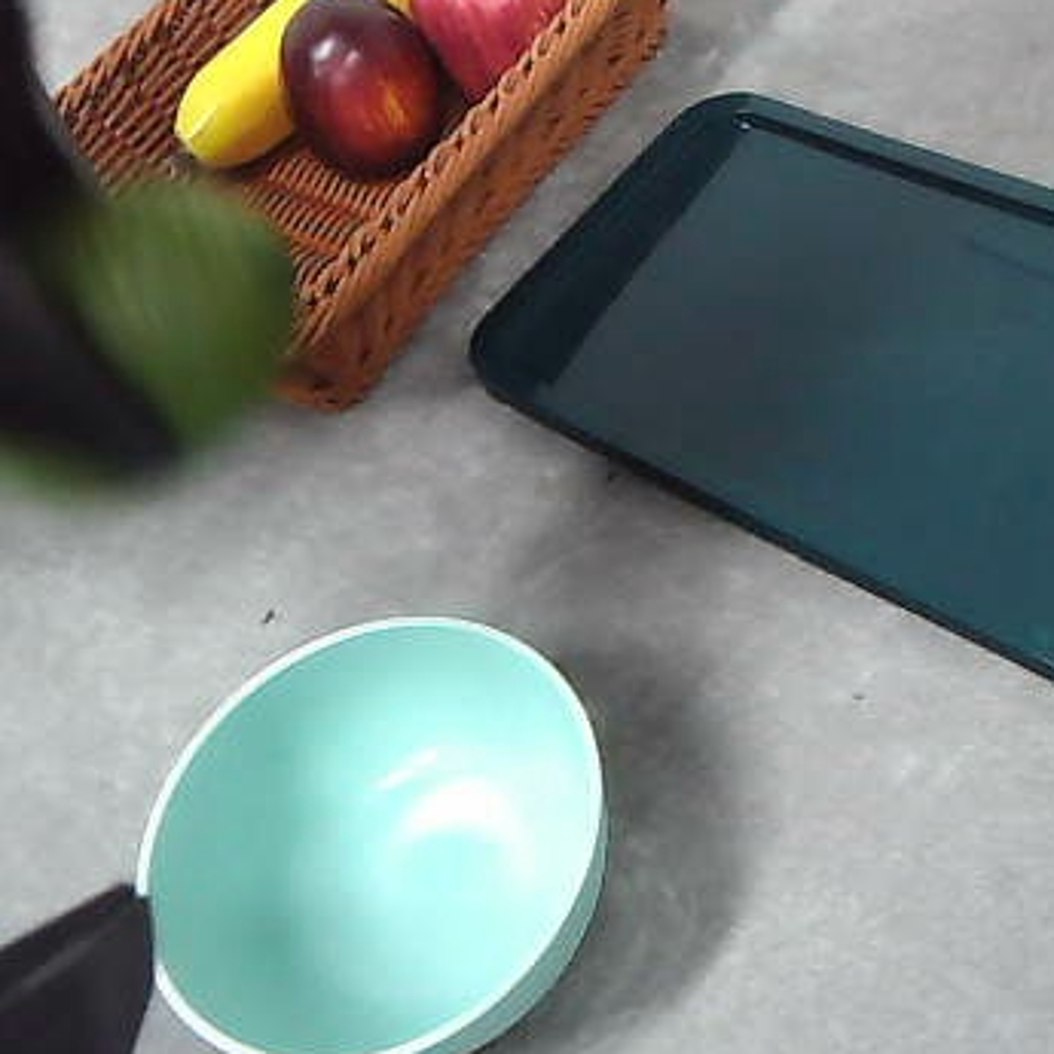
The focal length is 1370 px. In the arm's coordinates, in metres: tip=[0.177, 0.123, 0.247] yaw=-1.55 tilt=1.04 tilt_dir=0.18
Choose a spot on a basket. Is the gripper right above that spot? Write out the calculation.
Basket: at (377, 245)
Spot straight below the gripper: below the picture
Offset right in the picture: about -0.136 m
Offset up in the picture: about 0.312 m
Picture right, in the arm's axes = (cos(yaw), sin(yaw)) = (cos(-1.55), sin(-1.55)) = (0.021, -1.000)
Picture up, in the arm's axes = (-sin(yaw), cos(yaw)) = (1.000, 0.021)
Move = offset right * picture right + offset up * picture up = -0.136 * (0.021, -1.000) + 0.312 * (1.000, 0.021) = (0.309, 0.143) m
Target = tip + move = (0.177, 0.123) + (0.309, 0.143) = (0.486, 0.266) m
Distance to move = sqrt(0.309^2 + 0.143^2) = 0.340 m
Lined up (within 0.02 m)? 0.340 >= 0.02, so no
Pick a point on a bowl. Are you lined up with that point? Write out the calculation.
Bowl: at (371, 866)
Spot straight below the gripper: below the picture
Offset right in the picture: about -0.140 m
Offset up in the picture: about 0.123 m
Picture right, in the arm's axes = (cos(yaw), sin(yaw)) = (cos(-1.55), sin(-1.55)) = (0.021, -1.000)
Picture up, in the arm's axes = (-sin(yaw), cos(yaw)) = (1.000, 0.021)
Move = offset right * picture right + offset up * picture up = -0.140 * (0.021, -1.000) + 0.123 * (1.000, 0.021) = (0.120, 0.143) m
Target = tip + move = (0.177, 0.123) + (0.120, 0.143) = (0.297, 0.266) m
Distance to move = sqrt(0.120^2 + 0.143^2) = 0.187 m
Lined up (within 0.02 m)? 0.187 >= 0.02, so no
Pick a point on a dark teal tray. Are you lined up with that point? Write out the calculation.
Dark teal tray: at (1009, 401)
Spot straight below the gripper: below the picture
Offset right in the picture: about 0.056 m
Offset up in the picture: about 0.259 m
Picture right, in the arm's axes = (cos(yaw), sin(yaw)) = (cos(-1.55), sin(-1.55)) = (0.021, -1.000)
Picture up, in the arm's axes = (-sin(yaw), cos(yaw)) = (1.000, 0.021)
Move = offset right * picture right + offset up * picture up = 0.056 * (0.021, -1.000) + 0.259 * (1.000, 0.021) = (0.260, -0.051) m
Target = tip + move = (0.177, 0.123) + (0.260, -0.051) = (0.437, 0.072) m
Distance to move = sqrt(0.260^2 + (-0.051)^2) = 0.265 m
Lined up (within 0.02 m)? 0.265 >= 0.02, so no
